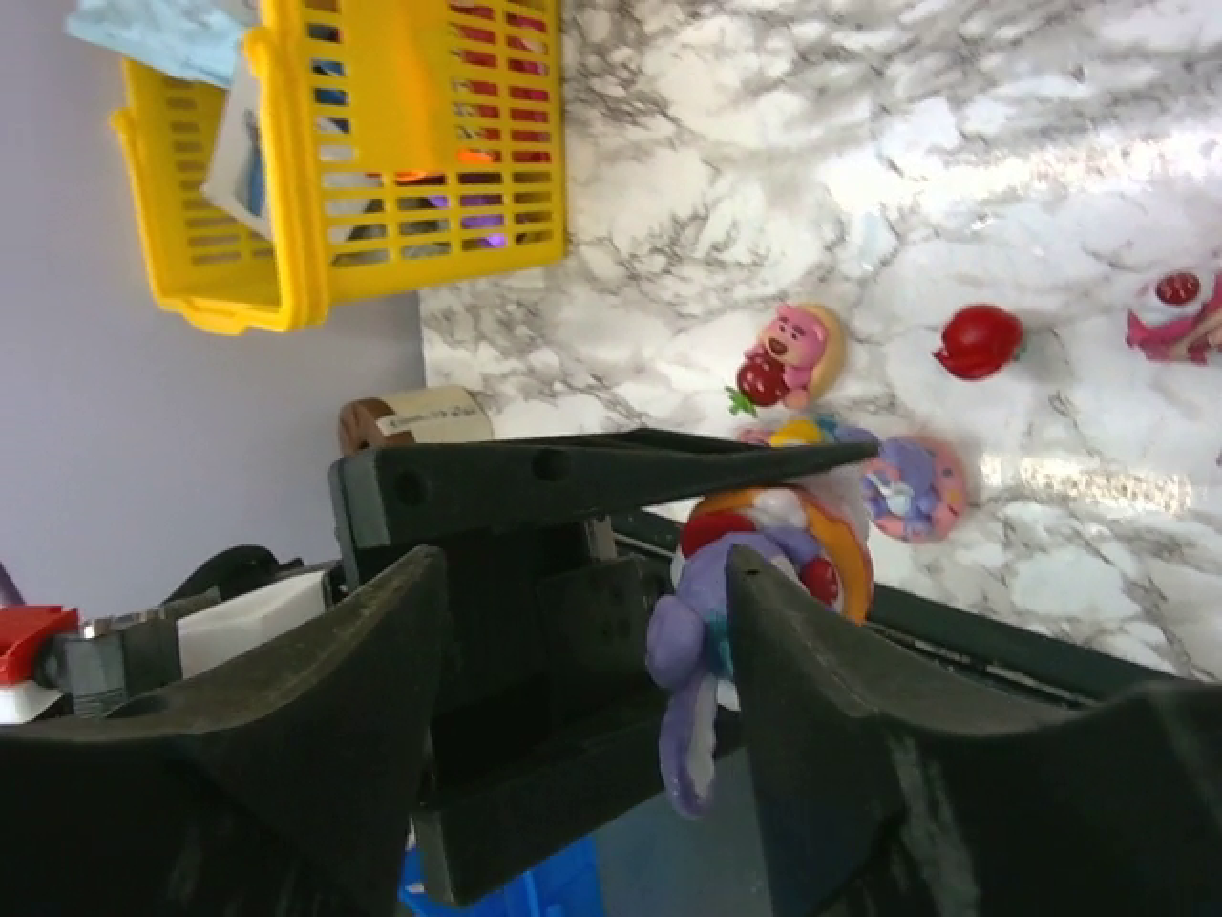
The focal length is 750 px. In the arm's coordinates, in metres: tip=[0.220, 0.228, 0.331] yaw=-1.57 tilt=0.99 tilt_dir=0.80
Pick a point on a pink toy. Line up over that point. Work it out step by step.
Pink toy: at (913, 488)
Spot straight below the gripper: (731, 512)
Gap right in the image ~ -0.065 m (as if seen from straight overhead; perspective puts the point's pixel right of the landing spot)
Gap up in the image ~ -0.053 m (as if seen from straight overhead; perspective puts the point's pixel above the landing spot)
Image right, in the arm's axes = (cos(yaw), sin(yaw)) = (cos(-1.57), sin(-1.57)) = (0.001, -1.000)
Image up, in the arm's axes = (-sin(yaw), cos(yaw)) = (1.000, 0.001)
Move = gap right * image right + gap up * image up = -0.065 * (0.001, -1.000) + (-0.053) * (1.000, 0.001) = (-0.053, 0.065) m
Target = tip + move = (0.220, 0.228) + (-0.053, 0.065) = (0.167, 0.293) m
Distance to move = sqrt((-0.053)**2 + 0.065**2) = 0.084 m
Lined up before the move (within 0.02 m)? 0.084 >= 0.02, so no
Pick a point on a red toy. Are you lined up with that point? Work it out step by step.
Red toy: at (982, 339)
Spot straight below the gripper: (731, 512)
Gap right in the image ~ -0.035 m (as if seen from straight overhead; perspective puts the point's pixel right of the landing spot)
Gap up in the image ~ 0.026 m
Image right, in the arm's axes = (cos(yaw), sin(yaw)) = (cos(-1.57), sin(-1.57)) = (0.001, -1.000)
Image up, in the arm's axes = (-sin(yaw), cos(yaw)) = (1.000, 0.001)
Move = gap right * image right + gap up * image up = -0.035 * (0.001, -1.000) + 0.026 * (1.000, 0.001) = (0.026, 0.035) m
Target = tip + move = (0.220, 0.228) + (0.026, 0.035) = (0.246, 0.263) m
Distance to move = sqrt(0.026**2 + 0.035**2) = 0.044 m
Lined up (within 0.02 m)? 0.044 >= 0.02, so no
